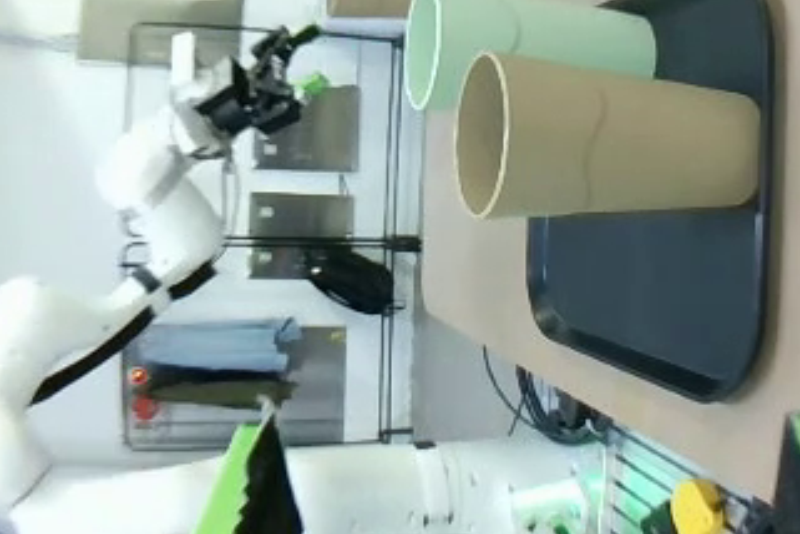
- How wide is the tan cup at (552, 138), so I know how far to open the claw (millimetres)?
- 70 millimetres
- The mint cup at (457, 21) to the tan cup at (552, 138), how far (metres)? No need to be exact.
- 0.15 metres
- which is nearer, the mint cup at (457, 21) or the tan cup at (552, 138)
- the tan cup
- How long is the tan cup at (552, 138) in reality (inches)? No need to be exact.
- 7 inches
